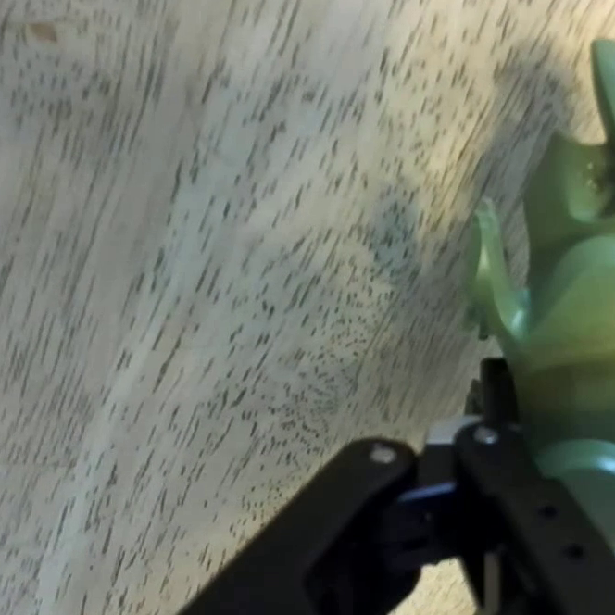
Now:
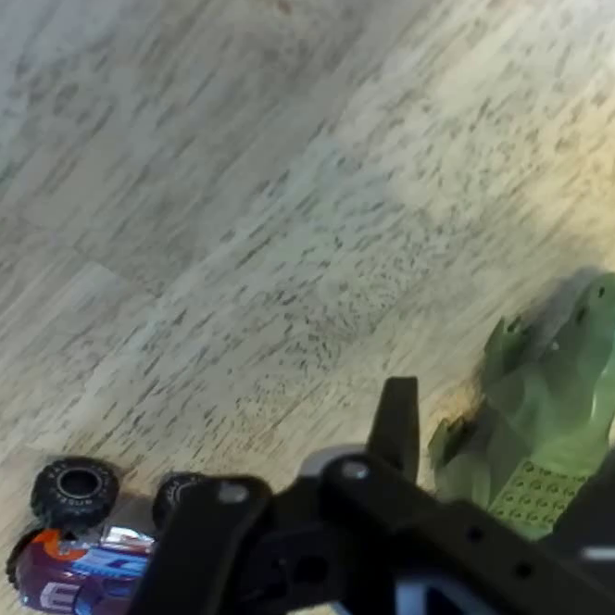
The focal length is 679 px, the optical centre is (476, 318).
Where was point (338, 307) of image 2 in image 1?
[302, 379]
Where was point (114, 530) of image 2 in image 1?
out of view
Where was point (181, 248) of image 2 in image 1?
[68, 401]
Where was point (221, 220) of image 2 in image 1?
[103, 347]
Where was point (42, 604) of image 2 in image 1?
out of view
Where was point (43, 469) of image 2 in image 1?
out of view
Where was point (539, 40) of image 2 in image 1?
out of view
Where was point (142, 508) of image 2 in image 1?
out of view
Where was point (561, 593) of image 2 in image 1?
on the gripper
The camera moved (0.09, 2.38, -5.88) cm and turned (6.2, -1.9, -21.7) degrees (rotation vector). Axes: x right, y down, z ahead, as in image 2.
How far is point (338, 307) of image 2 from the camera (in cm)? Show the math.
Same point in image 1: (302, 379)
Lens distortion: small
Without the rotation = (302, 379) rotated by (-6.2, 1.9, 21.7) degrees = (300, 386)
Disparity in y = 386 - 307 = 79 px
Pixels from centre = 386 - 318 = 68 px
Depth = (focal length × move down - pixels from centre × move ahead) / disparity = (679 × 2.38 - 68 × (-5.88)) / 79 = (1616.02 - (-399.84)) / 79 = 2015.86 / 79 = 25.5 cm
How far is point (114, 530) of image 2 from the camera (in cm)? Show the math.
Same point in image 1: out of view, so can't triangulate
Depth by eye ≈ 27.6 cm
